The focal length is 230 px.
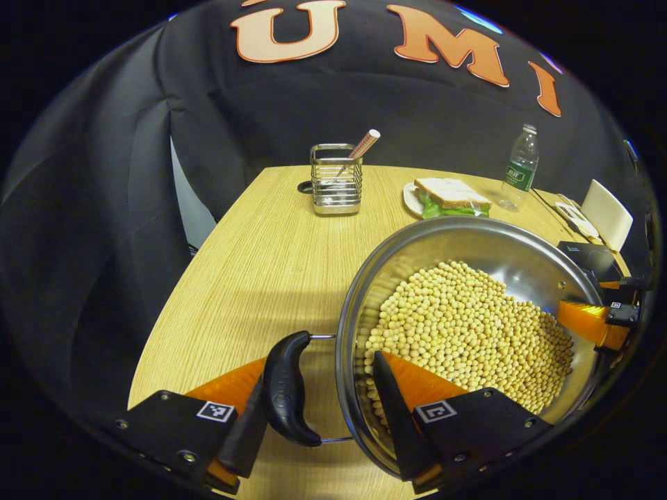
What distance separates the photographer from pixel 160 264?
43.7 centimetres

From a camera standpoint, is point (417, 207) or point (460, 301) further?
point (417, 207)

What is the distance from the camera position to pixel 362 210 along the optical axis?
0.31m

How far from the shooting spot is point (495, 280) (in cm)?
19.0

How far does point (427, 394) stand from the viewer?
0.249ft

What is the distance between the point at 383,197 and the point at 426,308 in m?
0.23

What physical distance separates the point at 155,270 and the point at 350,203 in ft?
1.68

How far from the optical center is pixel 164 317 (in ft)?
0.50

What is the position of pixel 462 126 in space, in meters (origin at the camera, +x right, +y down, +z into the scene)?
(0.344, -0.366, 0.416)

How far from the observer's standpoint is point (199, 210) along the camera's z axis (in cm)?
56.0

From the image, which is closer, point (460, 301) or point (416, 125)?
point (460, 301)

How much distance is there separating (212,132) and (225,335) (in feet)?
1.97

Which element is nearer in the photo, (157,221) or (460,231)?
(460,231)

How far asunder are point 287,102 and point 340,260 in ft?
1.65

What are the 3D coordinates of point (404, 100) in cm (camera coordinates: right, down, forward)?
(18.5, -42.6, 40.9)

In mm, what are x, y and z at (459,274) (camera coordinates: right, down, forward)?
(129, 28, 197)

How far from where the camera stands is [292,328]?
0.529 feet

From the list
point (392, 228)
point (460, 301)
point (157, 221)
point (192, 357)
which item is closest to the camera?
point (192, 357)

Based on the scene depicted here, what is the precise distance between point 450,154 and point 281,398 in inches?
25.86

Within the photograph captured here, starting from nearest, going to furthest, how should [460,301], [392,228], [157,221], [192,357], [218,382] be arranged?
[218,382], [192,357], [460,301], [392,228], [157,221]

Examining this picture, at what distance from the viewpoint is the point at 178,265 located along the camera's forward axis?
1.618 ft

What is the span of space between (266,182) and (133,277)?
16.35 inches

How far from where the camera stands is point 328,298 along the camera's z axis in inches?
7.34
